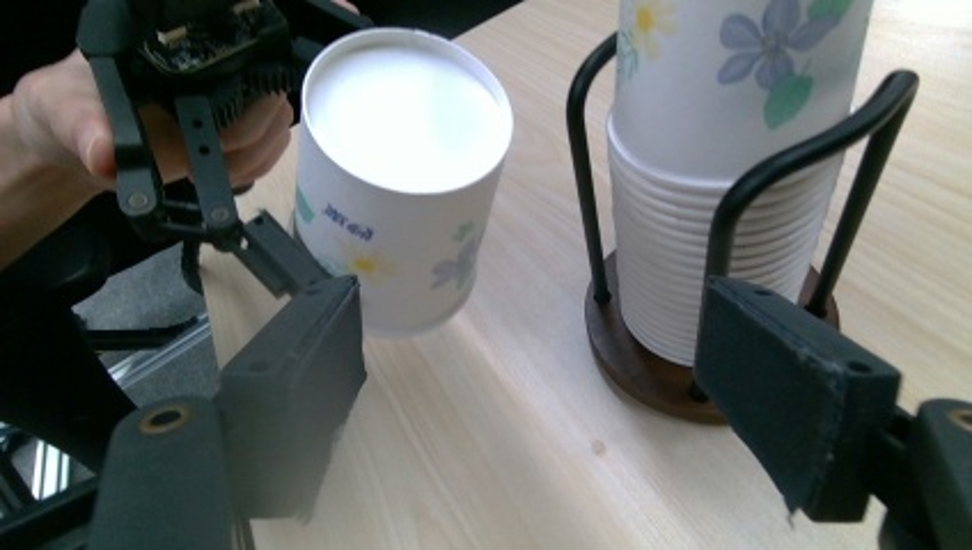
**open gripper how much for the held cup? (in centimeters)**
That'd be about 5.2 cm.

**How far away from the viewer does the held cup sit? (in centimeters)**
That's 11.7 cm.

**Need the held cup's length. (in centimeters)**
close to 9.2 cm

